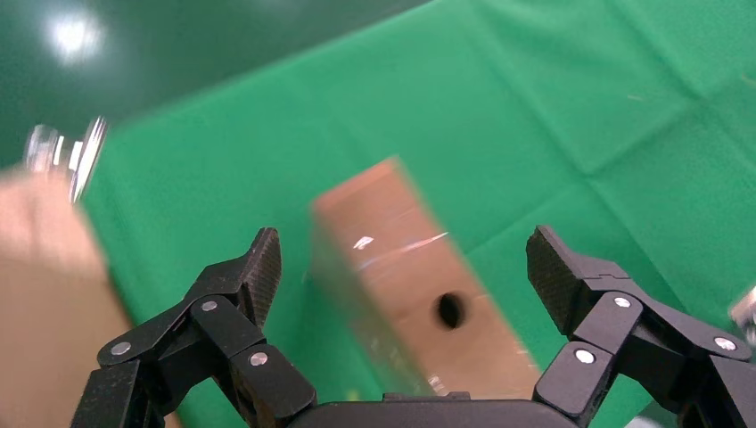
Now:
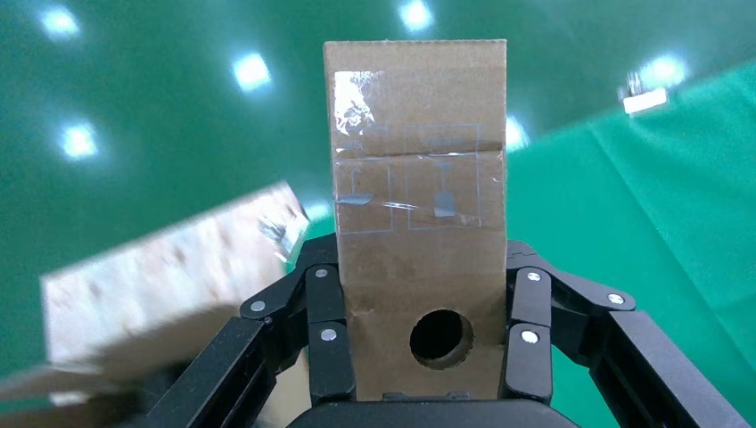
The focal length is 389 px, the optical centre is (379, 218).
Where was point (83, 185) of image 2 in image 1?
out of view
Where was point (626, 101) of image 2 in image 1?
out of view
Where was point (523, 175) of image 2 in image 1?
[371, 53]
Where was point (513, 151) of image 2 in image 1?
[354, 28]
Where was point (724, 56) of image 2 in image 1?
out of view
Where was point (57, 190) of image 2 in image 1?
out of view
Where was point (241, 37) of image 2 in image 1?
out of view
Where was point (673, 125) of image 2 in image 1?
out of view
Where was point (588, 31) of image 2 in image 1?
out of view
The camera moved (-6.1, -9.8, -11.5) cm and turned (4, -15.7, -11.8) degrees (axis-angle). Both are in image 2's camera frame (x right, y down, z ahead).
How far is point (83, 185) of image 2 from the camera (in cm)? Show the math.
In image 1: out of view, so can't triangulate
Depth by eye ≈ 63.0 cm
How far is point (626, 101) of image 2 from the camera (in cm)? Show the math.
In image 1: out of view, so can't triangulate
Depth by eye ≈ 68.2 cm
